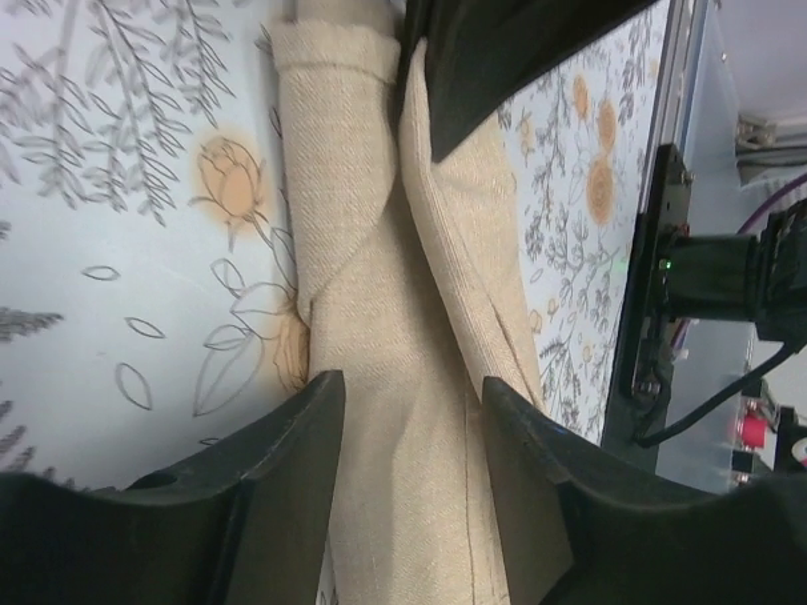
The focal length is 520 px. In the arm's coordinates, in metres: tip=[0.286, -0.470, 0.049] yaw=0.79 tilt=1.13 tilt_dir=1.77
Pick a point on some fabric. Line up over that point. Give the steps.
Fabric: at (416, 320)
Spot straight below the gripper: (370, 379)
Error right in the image ≈ 0.018 m
Error up in the image ≈ 0.018 m
Image right, in the arm's axes = (cos(yaw), sin(yaw)) = (cos(0.79), sin(0.79)) = (0.704, 0.710)
Image up, in the arm's axes = (-sin(yaw), cos(yaw)) = (-0.710, 0.704)
Move = error right × image right + error up × image up = 0.018 × (0.704, 0.710) + 0.018 × (-0.710, 0.704) = (0.000, 0.025) m
Goal = tip + move = (0.286, -0.470) + (0.000, 0.025) = (0.286, -0.445) m
Distance to move = √(0.000² + 0.025²) = 0.025 m
Lined up before the move (within 0.02 m)? 0.025 ≥ 0.02, so no
